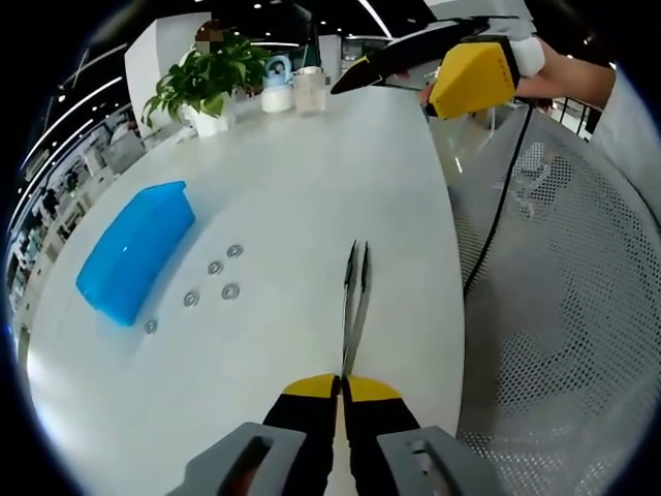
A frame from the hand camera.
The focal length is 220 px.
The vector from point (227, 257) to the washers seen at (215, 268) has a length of 1.6 cm.
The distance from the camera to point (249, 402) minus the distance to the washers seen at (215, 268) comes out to -6.7 cm.
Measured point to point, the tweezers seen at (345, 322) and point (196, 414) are 14.0 cm apart.
